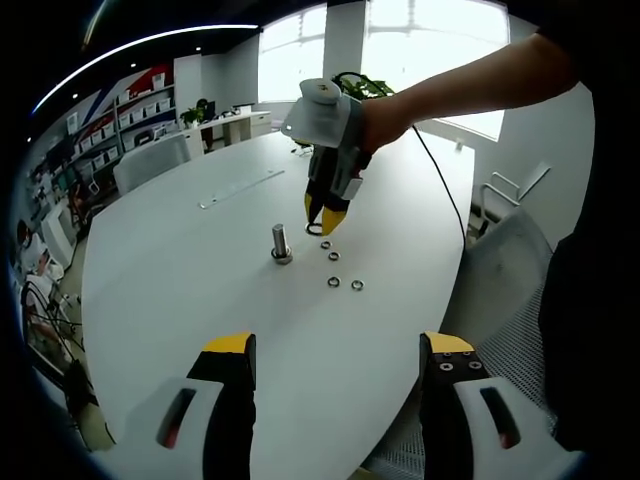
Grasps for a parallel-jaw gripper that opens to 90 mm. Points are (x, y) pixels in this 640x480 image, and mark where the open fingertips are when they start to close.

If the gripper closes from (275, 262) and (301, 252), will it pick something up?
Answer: No

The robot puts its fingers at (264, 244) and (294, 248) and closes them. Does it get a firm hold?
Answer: Yes

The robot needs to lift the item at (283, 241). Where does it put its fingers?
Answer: [[267, 247], [292, 239]]

